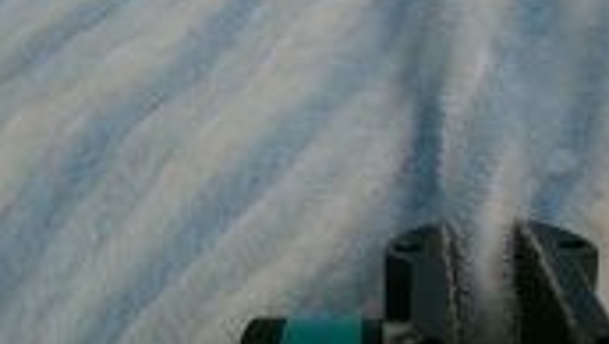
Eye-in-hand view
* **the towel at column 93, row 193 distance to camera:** 13.3 centimeters
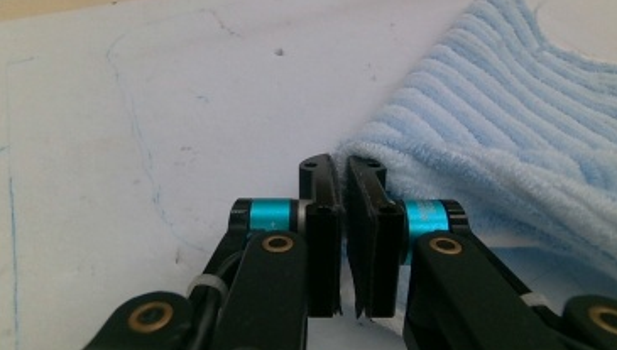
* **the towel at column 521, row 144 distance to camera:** 18.4 centimeters
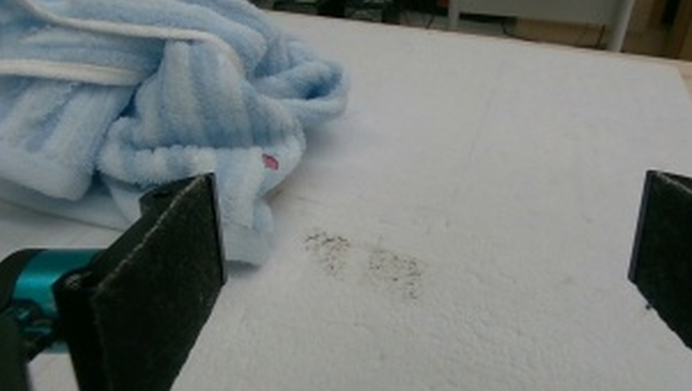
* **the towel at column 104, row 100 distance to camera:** 20.3 centimeters
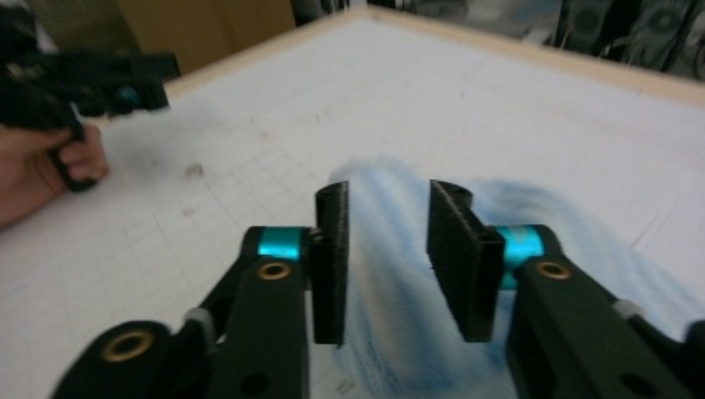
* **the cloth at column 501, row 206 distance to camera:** 24.3 centimeters
